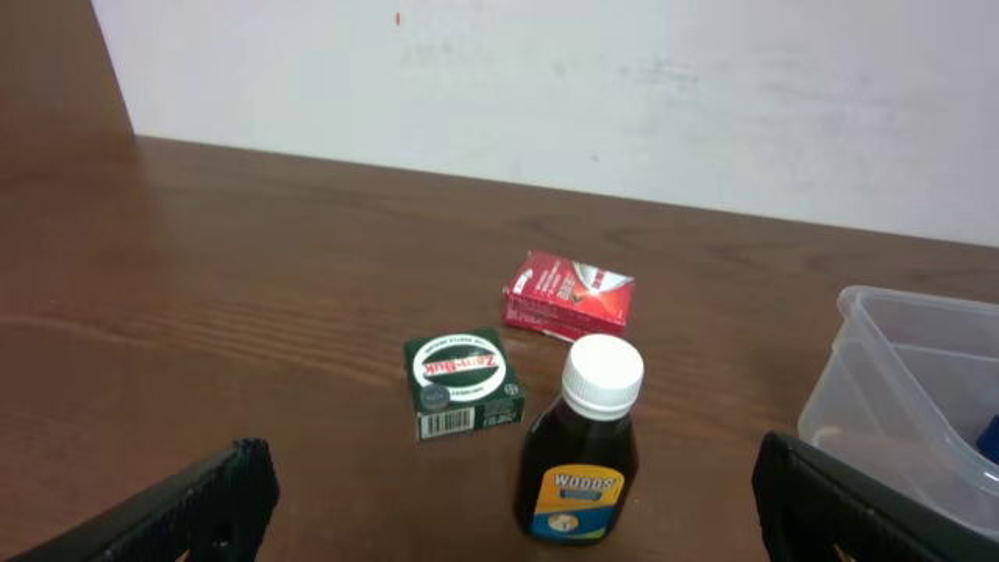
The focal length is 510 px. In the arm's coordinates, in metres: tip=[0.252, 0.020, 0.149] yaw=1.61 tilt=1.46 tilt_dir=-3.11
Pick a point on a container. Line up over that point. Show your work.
Container: pixel (903, 403)
Where the gripper would land: below the image
Gap right in the image ~ 0.182 m
Gap up in the image ~ 0.094 m
Image right, in the arm's axes = (cos(yaw), sin(yaw)) = (cos(1.61), sin(1.61)) = (-0.039, 0.999)
Image up, in the arm's axes = (-sin(yaw), cos(yaw)) = (-0.999, -0.039)
Move = gap right * image right + gap up * image up = 0.182 * (-0.039, 0.999) + 0.094 * (-0.999, -0.039) = (-0.101, 0.178) m
New position = tip + move = (0.252, 0.020) + (-0.101, 0.178) = (0.151, 0.198) m
Distance to move = sqrt((-0.101)**2 + 0.178**2) = 0.205 m
Lined up before moving (within 0.02 m)? 0.205 >= 0.02, so no
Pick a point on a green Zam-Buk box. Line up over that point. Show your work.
Green Zam-Buk box: pixel (462, 377)
Where the gripper would land: below the image
Gap right in the image ~ -0.010 m
Gap up in the image ~ 0.161 m
Image right, in the arm's axes = (cos(yaw), sin(yaw)) = (cos(1.61), sin(1.61)) = (-0.039, 0.999)
Image up, in the arm's axes = (-sin(yaw), cos(yaw)) = (-0.999, -0.039)
Move = gap right * image right + gap up * image up = -0.010 * (-0.039, 0.999) + 0.161 * (-0.999, -0.039) = (-0.160, -0.016) m
New position = tip + move = (0.252, 0.020) + (-0.160, -0.016) = (0.092, 0.004) m
Distance to move = sqrt((-0.160)**2 + (-0.016)**2) = 0.161 m
Lined up before moving (within 0.02 m)? 0.161 >= 0.02, so no
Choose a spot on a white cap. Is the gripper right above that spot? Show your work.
White cap: pixel (604, 367)
Where the gripper would land: below the image
Gap right in the image ~ 0.044 m
Gap up in the image ~ 0.083 m
Image right, in the arm's axes = (cos(yaw), sin(yaw)) = (cos(1.61), sin(1.61)) = (-0.039, 0.999)
Image up, in the arm's axes = (-sin(yaw), cos(yaw)) = (-0.999, -0.039)
Move = gap right * image right + gap up * image up = 0.044 * (-0.039, 0.999) + 0.083 * (-0.999, -0.039) = (-0.085, 0.041) m
New position = tip + move = (0.252, 0.020) + (-0.085, 0.041) = (0.167, 0.061) m
Distance to move = sqrt((-0.085)**2 + 0.041**2) = 0.094 m
Lined up (within 0.02 m)? 0.094 >= 0.02, so no
